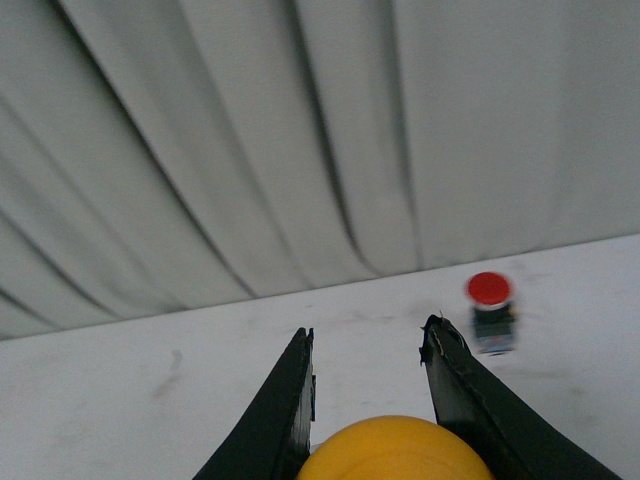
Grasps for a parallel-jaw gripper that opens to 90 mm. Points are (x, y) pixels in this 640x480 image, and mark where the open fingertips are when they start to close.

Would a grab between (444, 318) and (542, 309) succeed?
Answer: Yes

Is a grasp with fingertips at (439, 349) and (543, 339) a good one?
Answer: No

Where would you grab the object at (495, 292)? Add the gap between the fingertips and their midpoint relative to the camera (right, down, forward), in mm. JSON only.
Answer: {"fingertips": [[456, 310], [526, 307]], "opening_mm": 59, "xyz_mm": [155, 58, 361]}

